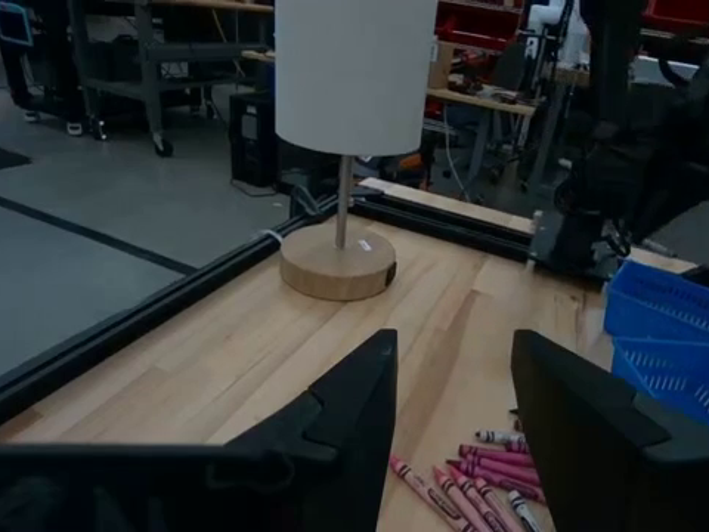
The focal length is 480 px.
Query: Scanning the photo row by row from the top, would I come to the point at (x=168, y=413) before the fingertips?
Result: No
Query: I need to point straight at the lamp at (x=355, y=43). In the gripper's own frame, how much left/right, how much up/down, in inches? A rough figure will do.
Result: Left 3 inches, up 4 inches
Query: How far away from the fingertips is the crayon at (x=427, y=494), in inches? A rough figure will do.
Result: Around 11 inches
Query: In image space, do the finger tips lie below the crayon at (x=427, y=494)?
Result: No
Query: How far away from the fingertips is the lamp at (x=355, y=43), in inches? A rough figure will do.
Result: Around 15 inches
